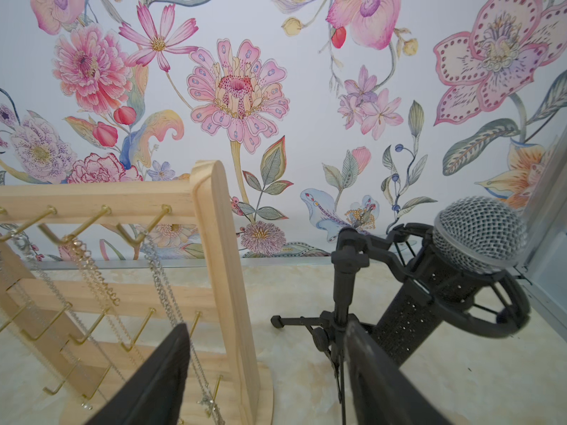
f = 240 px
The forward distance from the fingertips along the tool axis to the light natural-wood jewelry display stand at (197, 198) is 5.1 centimeters.
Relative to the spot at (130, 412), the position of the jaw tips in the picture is higher.
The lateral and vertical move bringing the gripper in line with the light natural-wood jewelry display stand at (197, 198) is 3.7 centimeters left and 3.4 centimeters up.
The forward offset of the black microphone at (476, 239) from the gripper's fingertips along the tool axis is 8.1 centimeters.
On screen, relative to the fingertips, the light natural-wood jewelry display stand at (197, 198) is higher.
